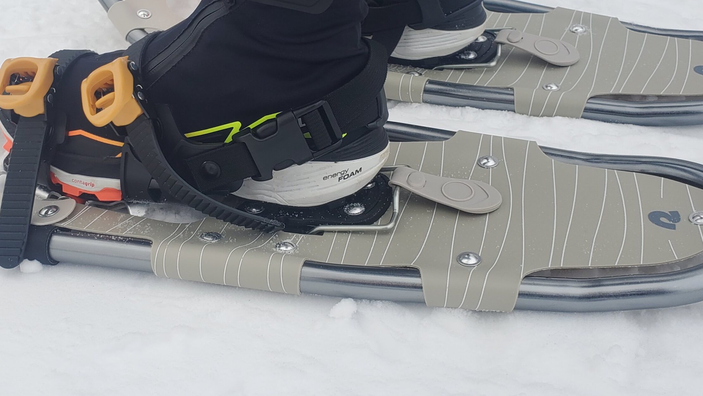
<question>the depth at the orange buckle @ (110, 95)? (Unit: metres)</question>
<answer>0.718</answer>
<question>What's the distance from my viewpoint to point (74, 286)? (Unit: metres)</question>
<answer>0.748</answer>
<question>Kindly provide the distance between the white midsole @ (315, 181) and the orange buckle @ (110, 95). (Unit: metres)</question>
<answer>0.162</answer>
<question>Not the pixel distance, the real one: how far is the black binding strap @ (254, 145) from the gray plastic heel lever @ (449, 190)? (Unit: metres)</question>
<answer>0.162</answer>
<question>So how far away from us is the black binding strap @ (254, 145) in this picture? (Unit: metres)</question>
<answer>0.717</answer>
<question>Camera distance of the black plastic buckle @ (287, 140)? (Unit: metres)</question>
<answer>0.715</answer>
